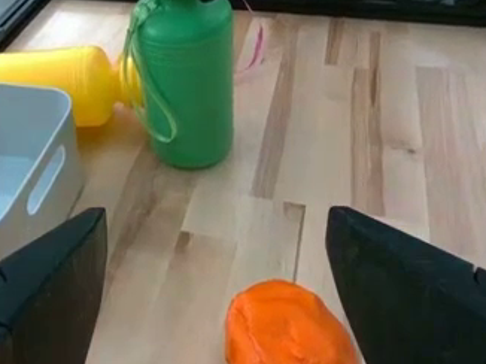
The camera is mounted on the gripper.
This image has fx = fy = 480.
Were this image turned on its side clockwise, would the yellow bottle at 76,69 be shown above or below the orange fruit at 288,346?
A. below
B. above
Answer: B.
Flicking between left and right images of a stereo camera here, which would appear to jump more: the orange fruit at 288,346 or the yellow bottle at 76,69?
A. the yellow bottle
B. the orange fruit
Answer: B.
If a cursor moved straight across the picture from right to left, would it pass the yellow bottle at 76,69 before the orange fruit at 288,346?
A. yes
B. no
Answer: B.
